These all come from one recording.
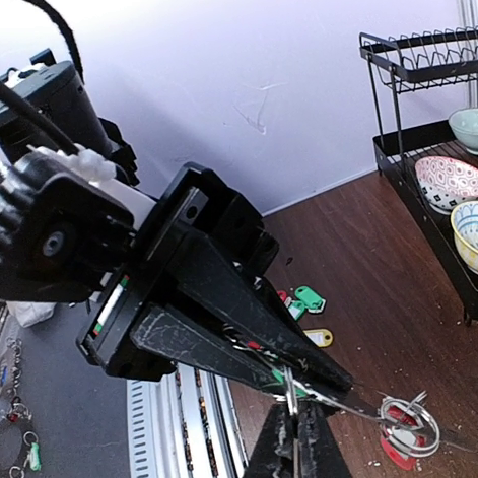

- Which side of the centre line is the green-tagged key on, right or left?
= right
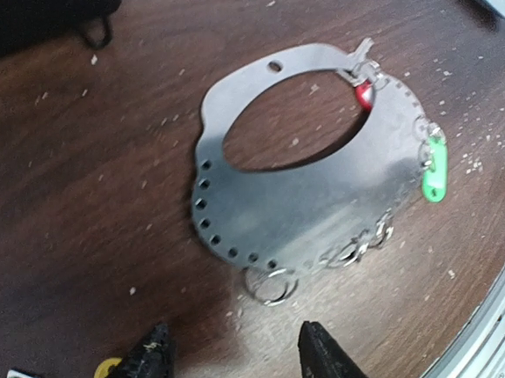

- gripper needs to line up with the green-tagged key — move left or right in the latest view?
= right
